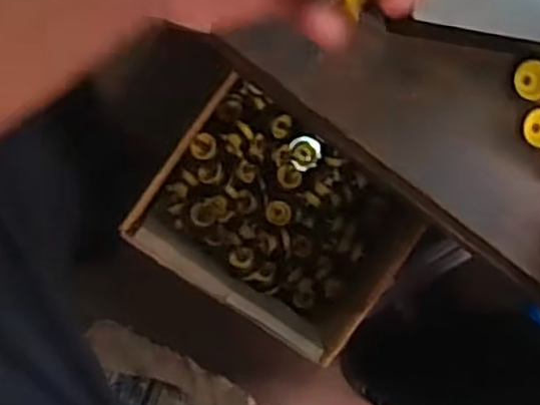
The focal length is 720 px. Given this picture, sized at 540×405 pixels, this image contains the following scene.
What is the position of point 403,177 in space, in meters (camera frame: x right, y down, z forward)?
(0.087, -0.016, 0.467)

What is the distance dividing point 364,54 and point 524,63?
0.112 m

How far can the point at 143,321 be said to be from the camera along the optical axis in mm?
878

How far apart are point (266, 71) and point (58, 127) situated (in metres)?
0.129

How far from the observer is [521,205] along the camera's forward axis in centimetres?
46.6

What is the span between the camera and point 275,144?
0.725 m

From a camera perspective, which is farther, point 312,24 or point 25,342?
point 25,342

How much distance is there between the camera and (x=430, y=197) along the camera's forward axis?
468mm

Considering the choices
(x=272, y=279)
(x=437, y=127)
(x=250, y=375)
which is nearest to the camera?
(x=437, y=127)

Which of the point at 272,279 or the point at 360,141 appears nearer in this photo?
the point at 360,141

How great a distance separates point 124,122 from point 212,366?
12.17 inches

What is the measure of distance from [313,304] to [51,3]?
540 mm

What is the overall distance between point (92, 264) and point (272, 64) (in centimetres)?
49.7

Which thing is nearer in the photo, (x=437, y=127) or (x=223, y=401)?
(x=437, y=127)

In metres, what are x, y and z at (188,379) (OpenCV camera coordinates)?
(-0.086, 0.188, 0.772)

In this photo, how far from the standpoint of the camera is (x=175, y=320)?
880 mm

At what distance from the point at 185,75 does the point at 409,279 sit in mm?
359

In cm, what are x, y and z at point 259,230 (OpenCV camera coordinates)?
(-1.0, 2.7, 71.8)

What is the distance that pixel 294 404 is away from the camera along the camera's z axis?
890 mm

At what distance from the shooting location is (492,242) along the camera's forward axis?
0.469 metres

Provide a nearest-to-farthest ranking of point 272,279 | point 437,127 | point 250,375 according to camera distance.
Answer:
point 437,127
point 272,279
point 250,375

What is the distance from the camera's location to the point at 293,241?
730 millimetres

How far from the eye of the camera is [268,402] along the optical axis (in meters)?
0.890
